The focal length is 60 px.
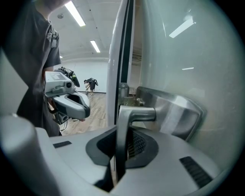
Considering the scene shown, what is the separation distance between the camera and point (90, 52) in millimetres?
3940

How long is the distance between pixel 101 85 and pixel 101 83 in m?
0.17

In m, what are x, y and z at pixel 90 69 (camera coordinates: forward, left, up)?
(4.416, 2.786, 2.319)

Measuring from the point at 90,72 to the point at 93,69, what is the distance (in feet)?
1.39

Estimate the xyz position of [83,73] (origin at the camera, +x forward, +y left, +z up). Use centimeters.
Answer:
(434.4, 346.8, 204.5)

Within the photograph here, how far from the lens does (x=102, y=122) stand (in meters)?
1.55

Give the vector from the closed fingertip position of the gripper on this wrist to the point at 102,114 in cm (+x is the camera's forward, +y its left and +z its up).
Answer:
(181.0, 68.3, -60.3)

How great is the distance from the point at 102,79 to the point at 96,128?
4207 mm

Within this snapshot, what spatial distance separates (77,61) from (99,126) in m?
5.92

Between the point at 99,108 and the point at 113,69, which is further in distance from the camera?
the point at 99,108

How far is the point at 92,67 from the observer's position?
4414 mm

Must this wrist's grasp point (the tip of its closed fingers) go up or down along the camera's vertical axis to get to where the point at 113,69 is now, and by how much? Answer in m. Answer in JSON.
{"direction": "up", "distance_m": 0.139}

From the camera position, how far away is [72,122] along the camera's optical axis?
1.33 m

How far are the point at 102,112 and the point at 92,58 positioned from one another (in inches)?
192.11

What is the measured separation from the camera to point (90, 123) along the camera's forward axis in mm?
1439

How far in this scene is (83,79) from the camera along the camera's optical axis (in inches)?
173.92

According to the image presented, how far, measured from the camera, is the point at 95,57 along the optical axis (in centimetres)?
430.3

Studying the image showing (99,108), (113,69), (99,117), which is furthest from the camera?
(99,108)

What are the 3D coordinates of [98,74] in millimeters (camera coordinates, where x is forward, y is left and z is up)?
(4600, 2087, 1825)

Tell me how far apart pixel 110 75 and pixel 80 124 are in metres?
1.84

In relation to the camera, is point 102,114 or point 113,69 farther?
point 102,114

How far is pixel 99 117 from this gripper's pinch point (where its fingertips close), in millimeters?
1927

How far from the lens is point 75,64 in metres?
4.07

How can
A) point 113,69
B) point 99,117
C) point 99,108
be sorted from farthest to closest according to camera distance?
1. point 99,108
2. point 99,117
3. point 113,69

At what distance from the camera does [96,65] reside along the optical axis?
445.5 cm
